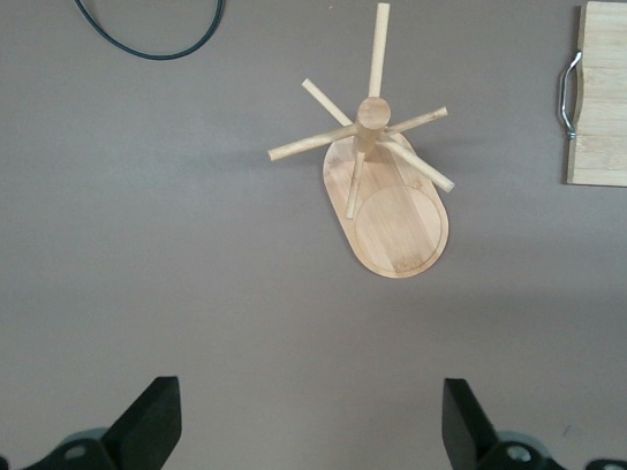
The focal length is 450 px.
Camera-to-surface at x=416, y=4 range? approx. 59.3cm
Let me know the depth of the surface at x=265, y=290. approx. 63.7cm
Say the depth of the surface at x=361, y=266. approx. 62.6cm
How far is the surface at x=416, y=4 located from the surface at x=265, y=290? approx. 44.4cm
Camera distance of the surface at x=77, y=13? approx. 62.1cm
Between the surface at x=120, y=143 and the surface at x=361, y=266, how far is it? approx. 37.6cm
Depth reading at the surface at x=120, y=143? approx. 63.2cm
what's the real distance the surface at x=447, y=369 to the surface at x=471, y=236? approx. 19.3cm
